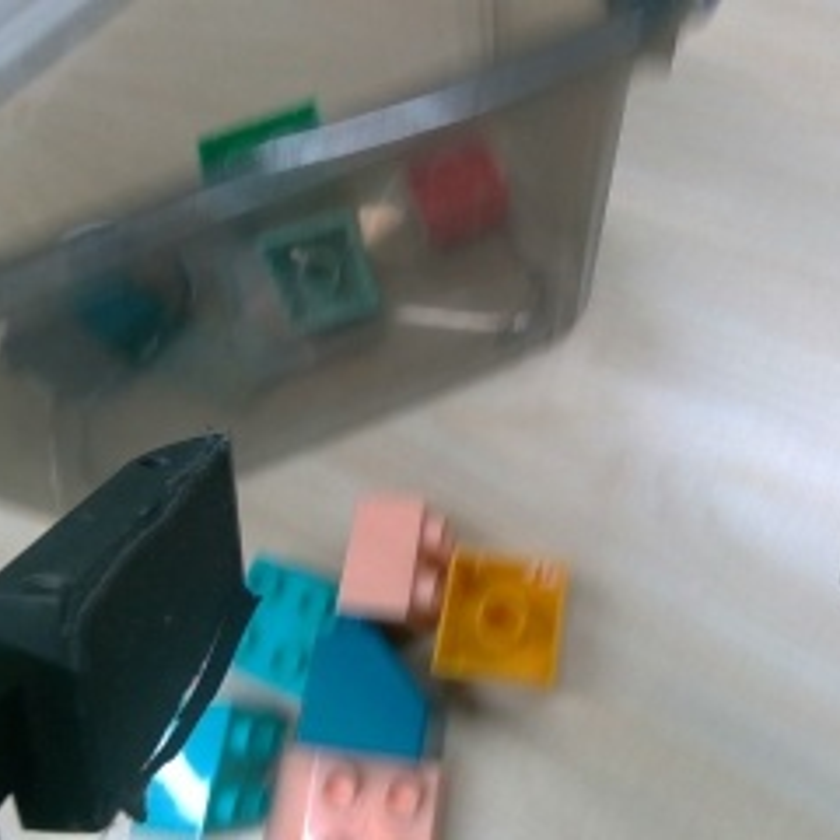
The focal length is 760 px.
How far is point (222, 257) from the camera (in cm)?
15.5
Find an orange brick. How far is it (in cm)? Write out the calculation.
Pixel: (498, 617)
Edge pixels: (491, 679), (509, 558)
Span in the image = √((509 − 491)² + (679 − 558)²) = 122 px
Actual span ≈ 3.2 cm
Depth = focal length × actual span ÷ span in the image = 760 × 3.2 ÷ 122 = 19.9 cm
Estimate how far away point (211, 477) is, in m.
0.085
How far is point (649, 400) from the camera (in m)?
0.247
